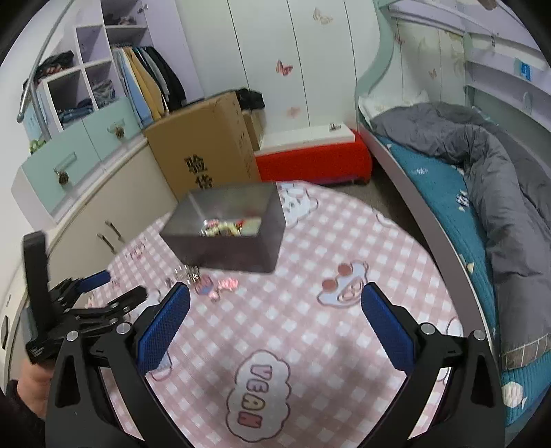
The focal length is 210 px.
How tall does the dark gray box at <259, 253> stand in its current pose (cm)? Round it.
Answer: 7
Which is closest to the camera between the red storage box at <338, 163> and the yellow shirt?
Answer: yellow shirt
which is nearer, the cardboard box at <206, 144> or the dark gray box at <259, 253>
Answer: dark gray box
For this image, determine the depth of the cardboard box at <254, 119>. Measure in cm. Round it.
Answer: 128
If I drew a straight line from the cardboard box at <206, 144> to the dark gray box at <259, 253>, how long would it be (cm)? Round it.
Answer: 85
